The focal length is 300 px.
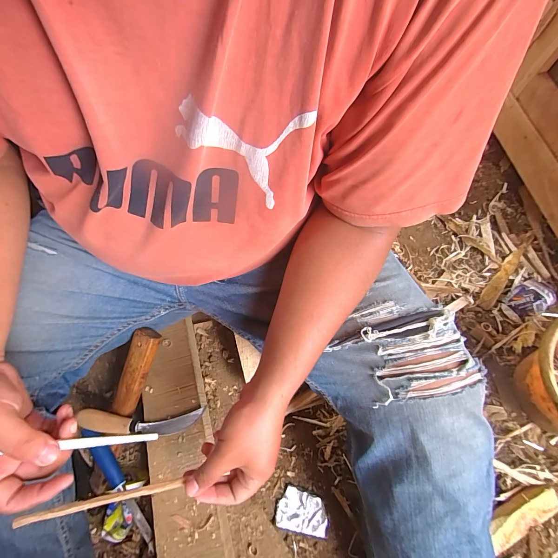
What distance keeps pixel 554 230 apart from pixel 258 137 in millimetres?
809

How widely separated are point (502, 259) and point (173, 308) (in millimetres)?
766

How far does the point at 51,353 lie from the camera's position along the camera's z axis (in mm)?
423

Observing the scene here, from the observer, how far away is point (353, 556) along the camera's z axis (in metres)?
0.491

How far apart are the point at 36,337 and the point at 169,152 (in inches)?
13.60

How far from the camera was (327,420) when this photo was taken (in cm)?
59.6

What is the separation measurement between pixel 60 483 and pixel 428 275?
750 mm

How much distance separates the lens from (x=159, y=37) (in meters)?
0.186

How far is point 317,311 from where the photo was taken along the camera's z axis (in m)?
0.332

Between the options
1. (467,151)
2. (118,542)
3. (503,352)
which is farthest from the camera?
(503,352)

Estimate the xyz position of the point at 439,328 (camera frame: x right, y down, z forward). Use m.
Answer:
(0.196, 0.060, 0.362)

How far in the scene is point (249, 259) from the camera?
0.345 m

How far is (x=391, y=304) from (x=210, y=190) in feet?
0.829

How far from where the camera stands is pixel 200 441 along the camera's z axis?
46.1cm

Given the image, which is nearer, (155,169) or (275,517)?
(155,169)

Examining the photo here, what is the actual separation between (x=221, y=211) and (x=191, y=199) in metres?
0.032

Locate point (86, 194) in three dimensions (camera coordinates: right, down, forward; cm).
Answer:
(-18.5, -8.2, 28.5)

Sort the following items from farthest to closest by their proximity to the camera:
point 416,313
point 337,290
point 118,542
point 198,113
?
point 118,542 > point 416,313 > point 337,290 > point 198,113

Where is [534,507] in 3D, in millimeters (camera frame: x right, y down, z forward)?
(444, 395, 515)

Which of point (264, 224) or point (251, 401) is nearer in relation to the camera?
point (264, 224)

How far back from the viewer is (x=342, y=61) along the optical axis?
0.594 ft

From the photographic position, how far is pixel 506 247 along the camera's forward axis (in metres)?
0.741

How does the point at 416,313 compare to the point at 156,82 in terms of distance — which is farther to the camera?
the point at 416,313
